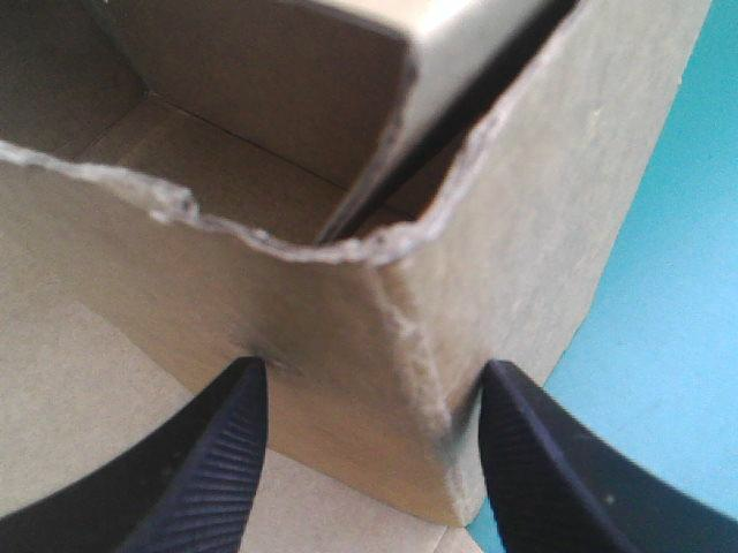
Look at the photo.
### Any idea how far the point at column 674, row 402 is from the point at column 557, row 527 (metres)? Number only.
0.168

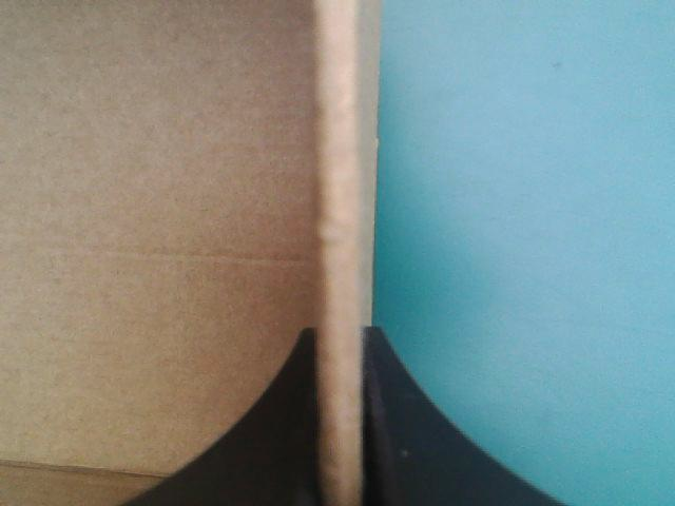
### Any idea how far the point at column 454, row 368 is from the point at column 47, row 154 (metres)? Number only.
0.180

